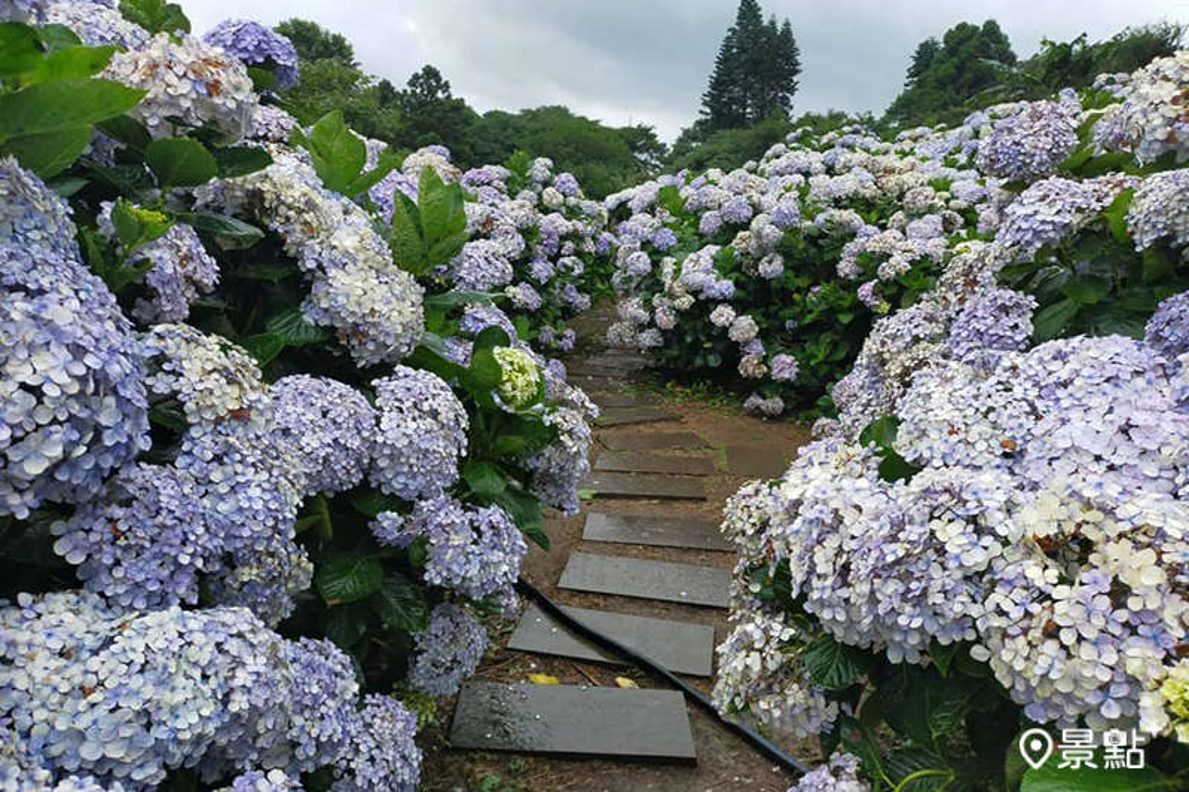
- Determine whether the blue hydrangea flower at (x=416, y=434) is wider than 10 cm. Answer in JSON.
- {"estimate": true}
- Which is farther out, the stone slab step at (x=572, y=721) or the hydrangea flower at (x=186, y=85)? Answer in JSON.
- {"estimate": "stone slab step"}
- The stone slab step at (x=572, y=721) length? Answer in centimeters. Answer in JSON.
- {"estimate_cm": 50.1}
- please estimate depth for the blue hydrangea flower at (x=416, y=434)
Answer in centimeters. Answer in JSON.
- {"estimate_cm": 167.3}
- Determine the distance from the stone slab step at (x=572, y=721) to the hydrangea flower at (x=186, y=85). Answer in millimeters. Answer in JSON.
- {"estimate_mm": 1481}
